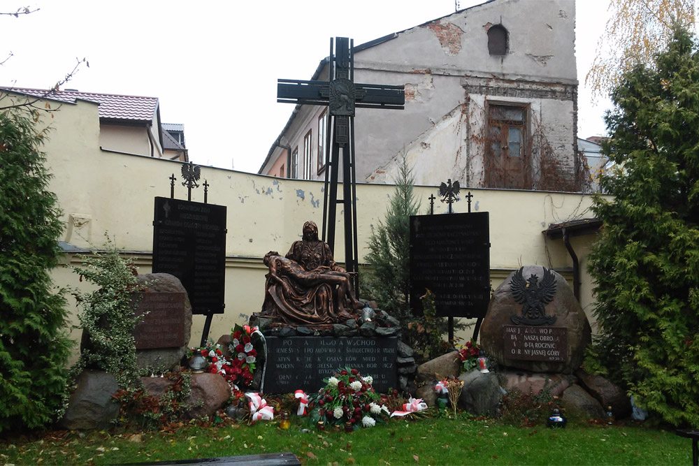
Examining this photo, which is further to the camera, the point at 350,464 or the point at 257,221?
the point at 257,221

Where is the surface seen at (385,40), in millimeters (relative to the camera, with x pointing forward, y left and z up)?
(16641, -937, 5019)

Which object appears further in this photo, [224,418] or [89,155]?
[89,155]

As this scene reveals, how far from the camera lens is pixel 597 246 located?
9008 mm

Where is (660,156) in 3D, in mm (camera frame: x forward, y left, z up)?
(8406, -4093, 1011)

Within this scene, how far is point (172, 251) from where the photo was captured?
9.88 meters

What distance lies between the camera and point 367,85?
11.0m

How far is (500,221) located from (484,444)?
7712mm

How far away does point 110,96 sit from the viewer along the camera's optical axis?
19.6m

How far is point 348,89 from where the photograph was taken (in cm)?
1079

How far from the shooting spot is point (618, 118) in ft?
29.7

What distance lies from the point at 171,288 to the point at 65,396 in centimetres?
188

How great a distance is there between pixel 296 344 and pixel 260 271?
466cm

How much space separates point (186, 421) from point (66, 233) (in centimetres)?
530

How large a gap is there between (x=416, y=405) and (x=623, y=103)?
5019 millimetres

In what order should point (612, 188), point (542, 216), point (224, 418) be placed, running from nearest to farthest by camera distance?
1. point (224, 418)
2. point (612, 188)
3. point (542, 216)

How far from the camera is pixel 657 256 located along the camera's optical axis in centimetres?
815

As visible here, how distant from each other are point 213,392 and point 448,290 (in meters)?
4.25

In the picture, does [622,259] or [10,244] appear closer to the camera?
[10,244]

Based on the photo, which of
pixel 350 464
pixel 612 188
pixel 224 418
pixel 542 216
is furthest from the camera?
pixel 542 216

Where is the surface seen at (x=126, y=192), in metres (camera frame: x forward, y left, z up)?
(11.67, 4.08, 0.74)

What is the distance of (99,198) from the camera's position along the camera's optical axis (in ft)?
37.5

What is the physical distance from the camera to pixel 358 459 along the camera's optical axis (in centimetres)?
631
